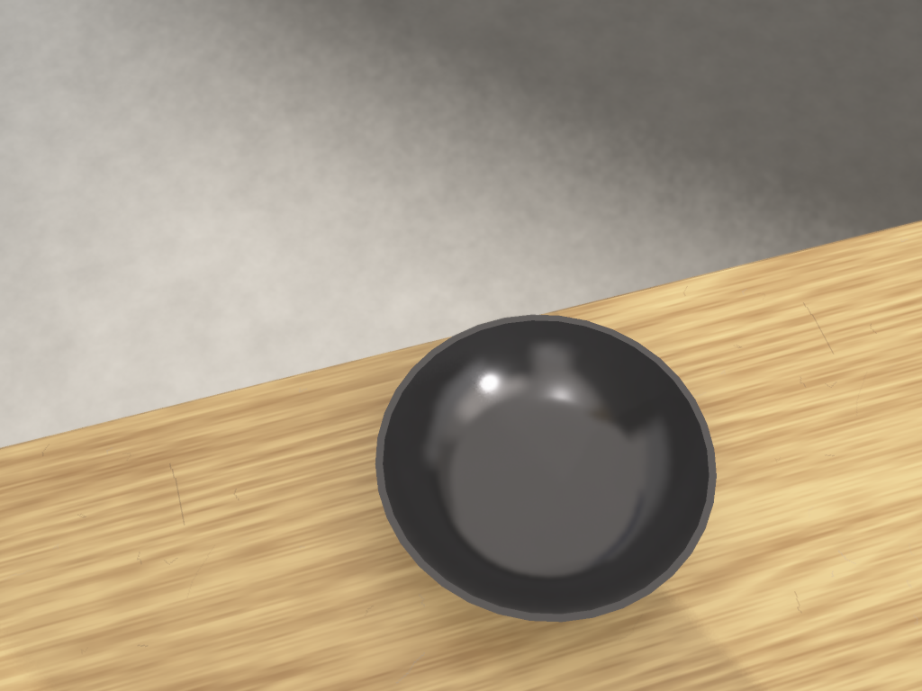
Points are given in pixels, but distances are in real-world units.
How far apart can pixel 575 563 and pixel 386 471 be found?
3.39 inches

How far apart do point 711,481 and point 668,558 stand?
0.035 metres

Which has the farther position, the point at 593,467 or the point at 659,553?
the point at 593,467

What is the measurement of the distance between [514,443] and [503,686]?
104 millimetres

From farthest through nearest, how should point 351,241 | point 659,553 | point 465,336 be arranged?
point 351,241, point 465,336, point 659,553

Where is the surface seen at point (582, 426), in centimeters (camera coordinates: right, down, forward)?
(5.3, 3.5, 52.0)

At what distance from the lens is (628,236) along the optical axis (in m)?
1.748

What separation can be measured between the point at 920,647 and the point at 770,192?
139.4 cm

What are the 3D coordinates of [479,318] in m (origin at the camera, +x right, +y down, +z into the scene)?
(0.026, -0.038, 1.671)

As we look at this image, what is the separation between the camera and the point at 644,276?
171.0 centimetres

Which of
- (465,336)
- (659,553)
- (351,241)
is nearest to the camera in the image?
(659,553)

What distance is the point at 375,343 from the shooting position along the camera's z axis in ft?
5.408

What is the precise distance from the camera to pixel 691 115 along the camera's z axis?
1.873 meters

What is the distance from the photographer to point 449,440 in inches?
20.09

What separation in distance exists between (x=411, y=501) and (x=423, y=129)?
1.427 meters

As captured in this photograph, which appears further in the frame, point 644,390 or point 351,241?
point 351,241

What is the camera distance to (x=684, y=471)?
0.488 m

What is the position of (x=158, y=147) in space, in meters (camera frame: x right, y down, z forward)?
(-0.462, -0.304, 1.831)

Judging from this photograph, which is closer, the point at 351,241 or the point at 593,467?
the point at 593,467

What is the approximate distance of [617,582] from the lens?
0.469 meters

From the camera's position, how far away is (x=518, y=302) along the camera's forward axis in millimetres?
1685

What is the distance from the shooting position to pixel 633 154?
1830 mm

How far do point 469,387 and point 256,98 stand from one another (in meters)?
1.466
